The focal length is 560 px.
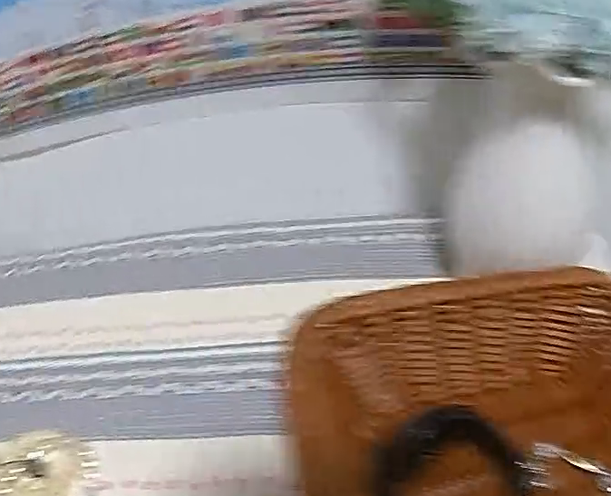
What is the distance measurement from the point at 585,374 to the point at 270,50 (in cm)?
27.5

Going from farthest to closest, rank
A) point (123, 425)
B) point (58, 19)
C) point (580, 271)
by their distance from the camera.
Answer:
1. point (58, 19)
2. point (123, 425)
3. point (580, 271)

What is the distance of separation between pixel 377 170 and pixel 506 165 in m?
0.130

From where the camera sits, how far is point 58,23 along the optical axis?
335mm

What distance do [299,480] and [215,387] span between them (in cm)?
13.2

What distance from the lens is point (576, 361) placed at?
0.927ft

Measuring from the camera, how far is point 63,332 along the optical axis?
367mm

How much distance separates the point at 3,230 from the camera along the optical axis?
0.428 meters

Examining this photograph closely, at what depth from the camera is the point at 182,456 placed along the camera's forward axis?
0.279m

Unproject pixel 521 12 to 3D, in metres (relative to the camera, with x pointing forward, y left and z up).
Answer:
(0.222, -0.096, 0.110)

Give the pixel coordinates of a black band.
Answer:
(448, 481)

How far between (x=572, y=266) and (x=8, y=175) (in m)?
0.406

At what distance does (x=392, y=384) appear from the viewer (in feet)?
0.916

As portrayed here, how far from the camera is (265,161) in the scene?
1.327 feet

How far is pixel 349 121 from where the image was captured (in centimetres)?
38.6

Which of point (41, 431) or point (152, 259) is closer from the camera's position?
point (41, 431)

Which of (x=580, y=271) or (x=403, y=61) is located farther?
(x=403, y=61)

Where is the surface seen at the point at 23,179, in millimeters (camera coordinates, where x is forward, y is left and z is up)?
(403, 219, 65)
